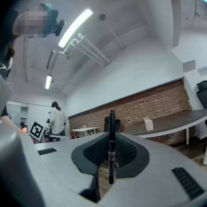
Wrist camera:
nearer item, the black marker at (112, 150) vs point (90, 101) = the black marker at (112, 150)
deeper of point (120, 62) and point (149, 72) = point (120, 62)
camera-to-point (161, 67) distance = 88 centimeters
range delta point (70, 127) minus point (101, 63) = 170 centimeters
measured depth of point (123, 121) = 150 centimeters
